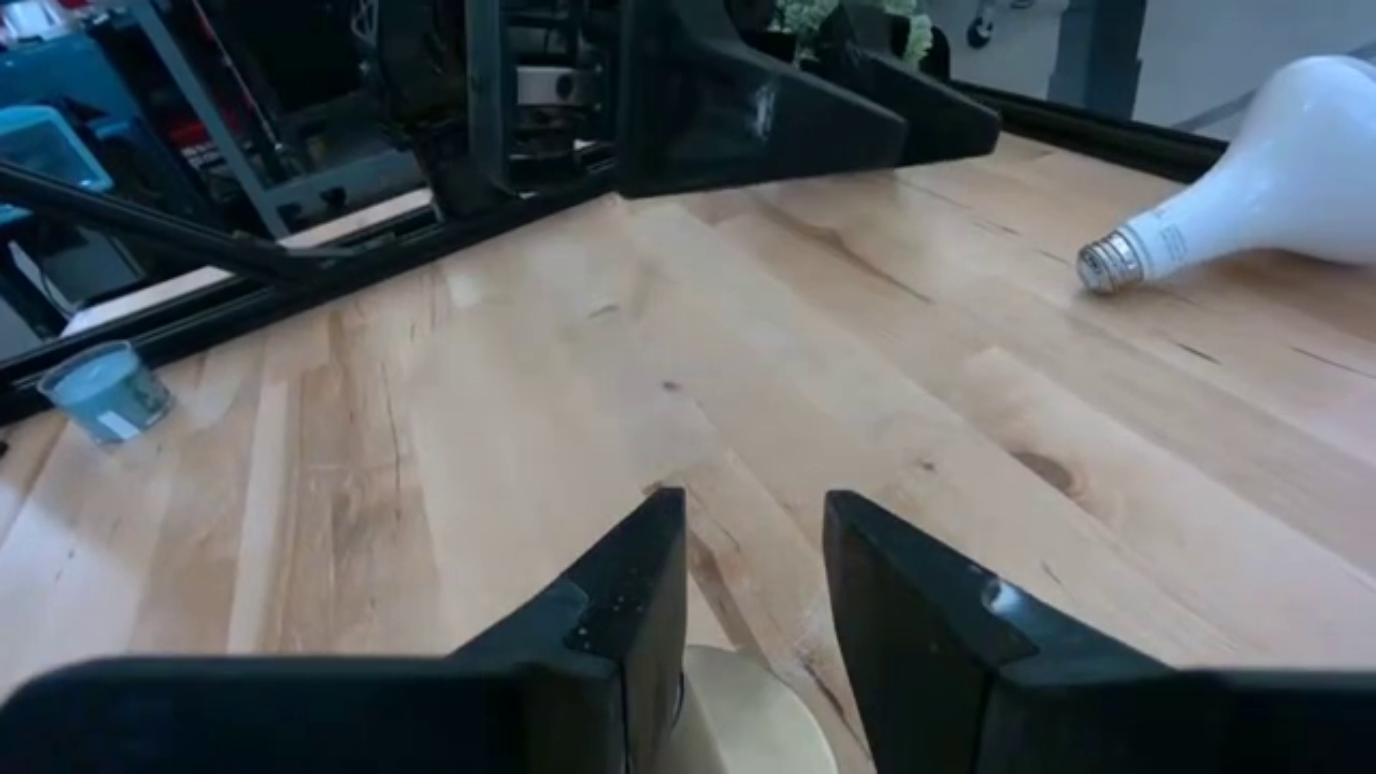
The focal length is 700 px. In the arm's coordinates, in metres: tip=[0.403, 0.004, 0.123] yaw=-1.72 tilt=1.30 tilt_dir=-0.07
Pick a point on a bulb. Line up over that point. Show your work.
Bulb: at (1282, 196)
Spot straight below the gripper: below the image
Error right in the image ~ 0.218 m
Error up in the image ~ 0.203 m
Image right, in the arm's axes = (cos(yaw), sin(yaw)) = (cos(-1.72), sin(-1.72)) = (-0.149, -0.989)
Image up, in the arm's axes = (-sin(yaw), cos(yaw)) = (0.989, -0.149)
Move = error right * image right + error up * image up = 0.218 * (-0.149, -0.989) + 0.203 * (0.989, -0.149) = (0.168, -0.246) m
Target = tip + move = (0.403, 0.004) + (0.168, -0.246) = (0.571, -0.242) m
Distance to move = sqrt(0.168**2 + (-0.246)**2) = 0.298 m
Lined up before the move (within 0.02 m)? 0.298 >= 0.02, so no
